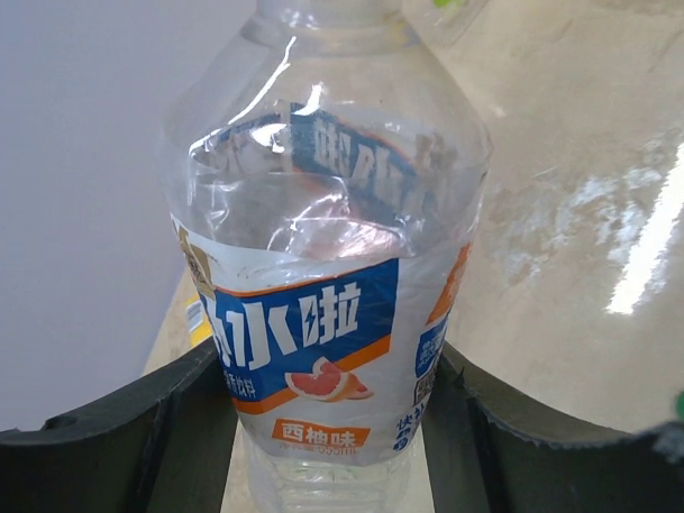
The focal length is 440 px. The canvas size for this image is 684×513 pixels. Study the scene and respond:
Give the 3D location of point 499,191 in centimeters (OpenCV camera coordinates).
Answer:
(13.1, -5.4, 36.0)

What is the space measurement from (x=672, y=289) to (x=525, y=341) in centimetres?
9.9

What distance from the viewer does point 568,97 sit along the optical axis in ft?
1.118

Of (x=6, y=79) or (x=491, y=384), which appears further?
(x=6, y=79)

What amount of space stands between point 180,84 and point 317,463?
1.795 ft

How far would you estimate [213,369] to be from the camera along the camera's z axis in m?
0.109

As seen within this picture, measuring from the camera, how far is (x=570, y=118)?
33.6 cm

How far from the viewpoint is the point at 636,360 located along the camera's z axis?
27.3 centimetres

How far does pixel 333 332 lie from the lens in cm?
8.7

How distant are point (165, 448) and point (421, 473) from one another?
12.28 inches

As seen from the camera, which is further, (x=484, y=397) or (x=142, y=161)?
(x=142, y=161)

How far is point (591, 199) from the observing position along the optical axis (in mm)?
313

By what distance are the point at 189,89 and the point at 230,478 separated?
0.467 meters

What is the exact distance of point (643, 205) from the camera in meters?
0.291

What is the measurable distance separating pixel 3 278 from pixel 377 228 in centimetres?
57.2

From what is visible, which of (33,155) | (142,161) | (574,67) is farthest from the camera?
(142,161)

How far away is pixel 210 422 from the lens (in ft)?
0.346

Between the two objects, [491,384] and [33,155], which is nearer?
[491,384]

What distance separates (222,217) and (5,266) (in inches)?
21.48

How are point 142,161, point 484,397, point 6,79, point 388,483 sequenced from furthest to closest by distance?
point 142,161
point 6,79
point 388,483
point 484,397

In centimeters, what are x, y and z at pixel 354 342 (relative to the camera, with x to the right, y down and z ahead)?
(0.3, 1.7, 8.8)

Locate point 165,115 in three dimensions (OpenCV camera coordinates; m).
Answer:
(-0.219, -0.176, 0.550)

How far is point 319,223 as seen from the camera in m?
0.079
